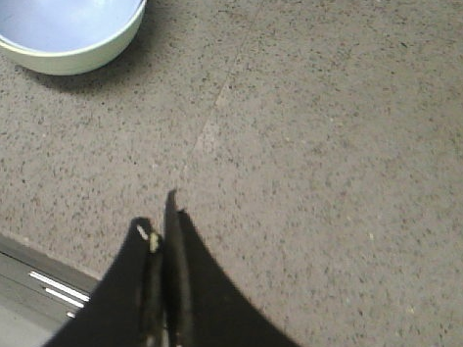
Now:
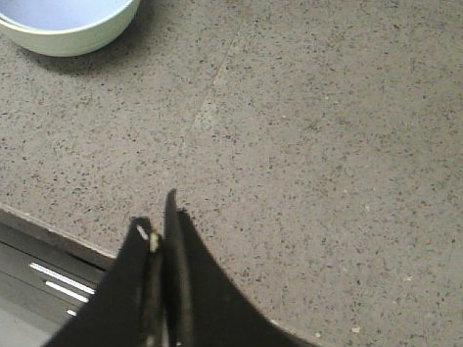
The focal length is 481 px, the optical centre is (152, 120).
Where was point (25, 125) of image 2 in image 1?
[25, 146]
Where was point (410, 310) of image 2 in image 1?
[413, 342]
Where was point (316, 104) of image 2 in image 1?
[321, 126]
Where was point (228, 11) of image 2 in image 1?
[232, 26]
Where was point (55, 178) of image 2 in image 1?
[54, 202]
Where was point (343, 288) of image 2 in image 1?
[345, 319]
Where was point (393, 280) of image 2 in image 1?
[395, 312]
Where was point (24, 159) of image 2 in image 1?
[24, 181]
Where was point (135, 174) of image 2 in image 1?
[136, 199]
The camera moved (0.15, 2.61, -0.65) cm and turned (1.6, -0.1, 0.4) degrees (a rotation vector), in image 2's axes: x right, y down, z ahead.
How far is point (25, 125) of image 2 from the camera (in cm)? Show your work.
Same point in image 1: (25, 146)
Lens distortion: small
Without the rotation = (25, 146) rotated by (-1.6, 0.1, -0.4) degrees = (26, 160)
Disparity in y = 160 - 125 = 35 px
Pixels from centre = 160 - 120 = 40 px
Depth = (focal length * move down - pixels from centre * move ahead) / disparity = (481 * 2.61 - 40 * (-0.65)) / 35 = (1255.41 - (-26)) / 35 = 1281.41 / 35 = 36.6 cm
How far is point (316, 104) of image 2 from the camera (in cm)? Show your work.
Same point in image 1: (321, 126)
Lens distortion: small
Without the rotation = (321, 126) rotated by (-1.6, 0.1, -0.4) degrees = (322, 138)
Disparity in y = 138 - 104 = 34 px
Pixels from centre = 138 - 120 = 18 px
Depth = (focal length * move down - pixels from centre * move ahead) / disparity = (481 * 2.61 - 18 * (-0.65)) / 34 = (1255.41 - (-11.7)) / 34 = 1267.11 / 34 = 37.3 cm
